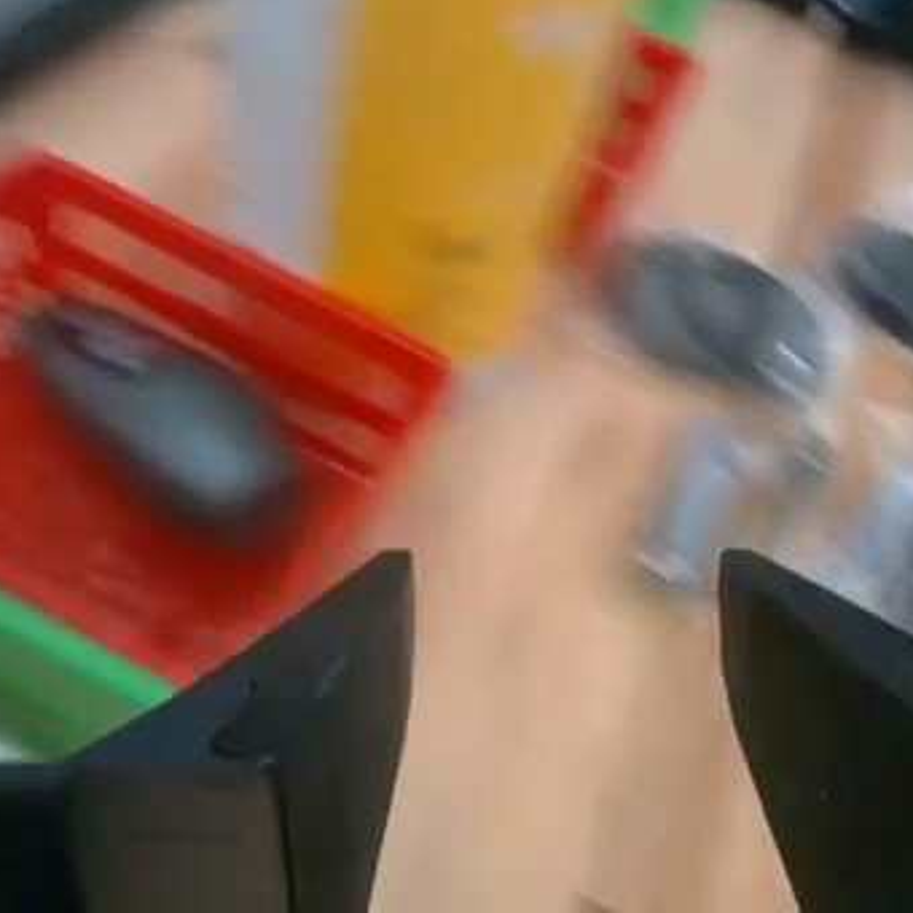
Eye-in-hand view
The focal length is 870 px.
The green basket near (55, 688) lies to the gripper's left.
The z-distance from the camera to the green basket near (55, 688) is 17.8 cm.
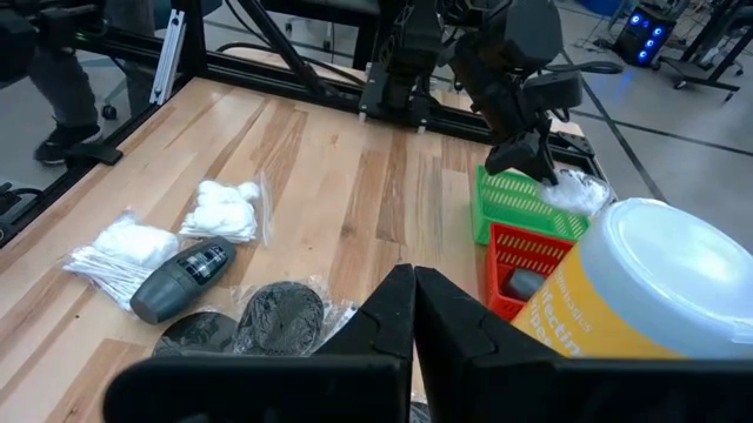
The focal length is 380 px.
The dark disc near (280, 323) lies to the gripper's left.
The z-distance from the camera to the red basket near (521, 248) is 47.1 cm.
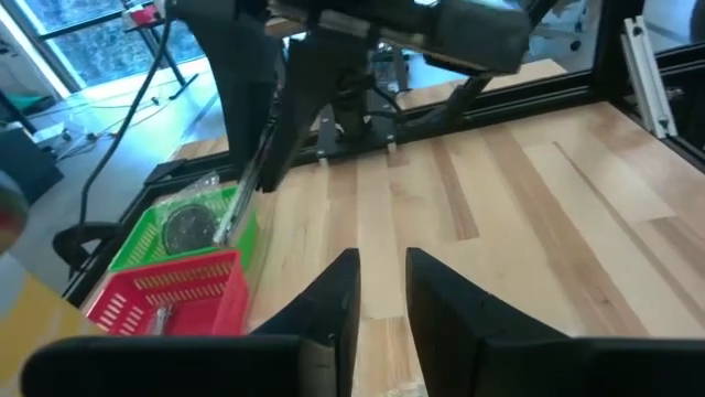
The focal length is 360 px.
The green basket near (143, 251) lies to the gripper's left.
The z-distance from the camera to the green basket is 43.7 cm.
